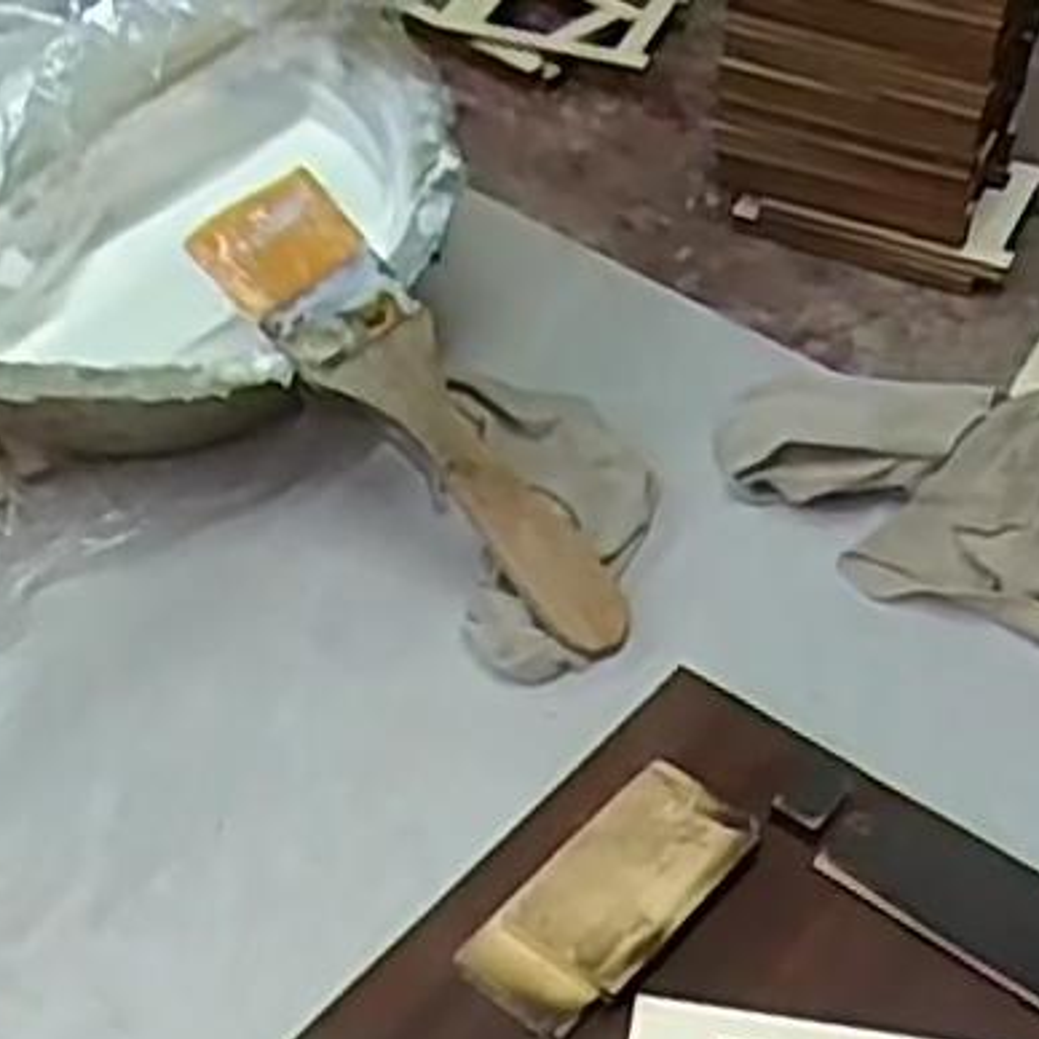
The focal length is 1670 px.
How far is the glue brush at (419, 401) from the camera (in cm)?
44.7
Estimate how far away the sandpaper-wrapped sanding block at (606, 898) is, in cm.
37.9
